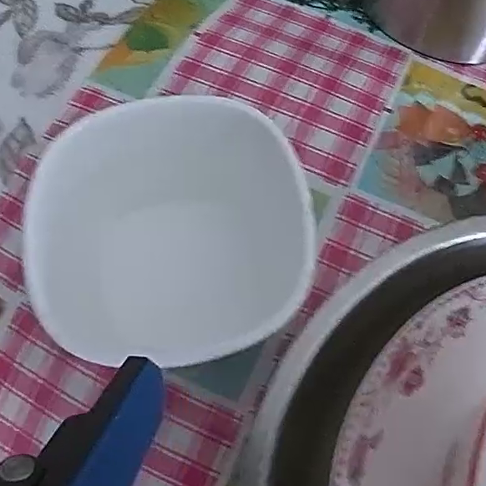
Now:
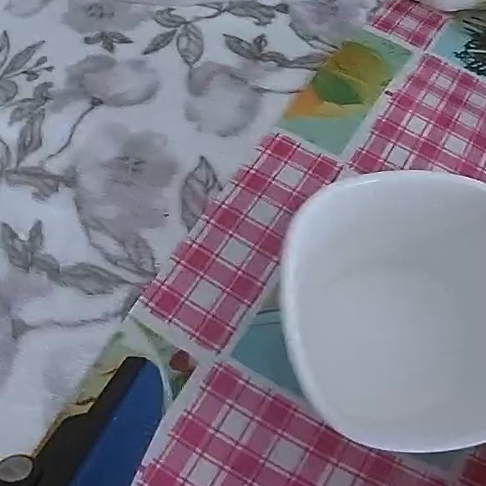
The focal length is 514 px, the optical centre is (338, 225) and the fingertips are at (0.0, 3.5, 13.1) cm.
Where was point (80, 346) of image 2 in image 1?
out of view
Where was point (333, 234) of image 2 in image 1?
[82, 168]
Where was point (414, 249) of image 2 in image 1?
[172, 175]
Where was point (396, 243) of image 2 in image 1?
[153, 171]
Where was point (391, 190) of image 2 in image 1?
[140, 119]
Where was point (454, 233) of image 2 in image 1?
[209, 155]
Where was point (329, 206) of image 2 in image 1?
[76, 140]
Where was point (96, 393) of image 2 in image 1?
out of view
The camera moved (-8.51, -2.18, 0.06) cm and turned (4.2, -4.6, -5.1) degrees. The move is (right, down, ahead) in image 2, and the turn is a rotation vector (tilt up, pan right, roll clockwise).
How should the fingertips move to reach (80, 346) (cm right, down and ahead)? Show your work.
Same point in image 1: out of view, so can't triangulate
Depth ≈ 21.4 cm
Right of the camera ≈ -12.1 cm
Down from the camera ≈ 5.7 cm
From the fingertips = (right, down, depth) - fingertips = (-12.1, 5.7, 21.4) - (0.0, 3.5, 13.1) = (-12.1, 2.2, 8.3) cm
Between the fingers? no
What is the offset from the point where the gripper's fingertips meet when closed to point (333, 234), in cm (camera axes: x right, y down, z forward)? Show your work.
Same point in image 1: (82, 168)
Lens distortion: too large to triangulate
Depth ≈ 20.8 cm
Right of the camera = (x - centre x) * depth / focal length = (333 - 338) * 20.8 / 514 = -0.2 cm
Down from the camera = (y - centre y) * depth / focal length = (234 - 225) * 20.8 / 514 = 0.4 cm
From the fingertips = (right, down, depth) - fingertips = (-0.2, 0.4, 20.8) - (0.0, 3.5, 13.1) = (-0.2, -3.1, 7.7) cm
Between the fingers? no
